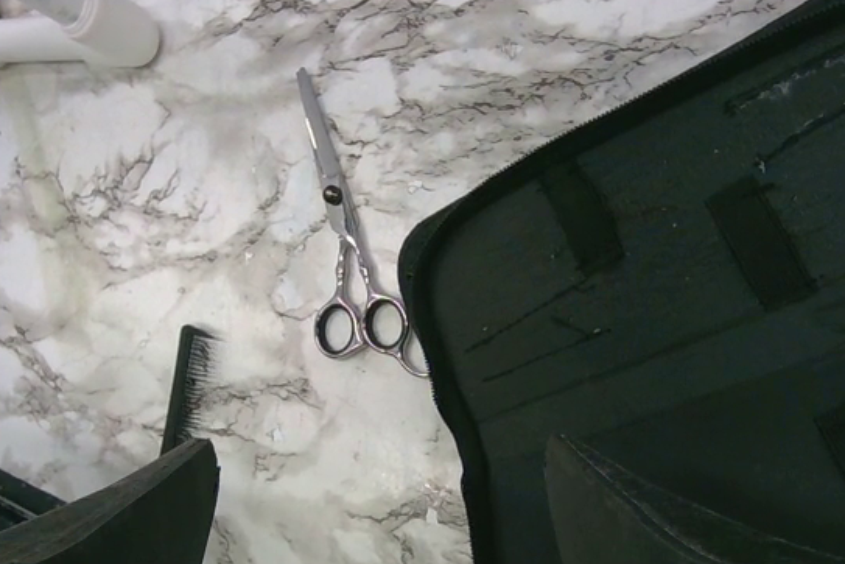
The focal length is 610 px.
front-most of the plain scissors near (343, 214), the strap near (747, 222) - The strap
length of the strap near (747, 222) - 4.3 cm
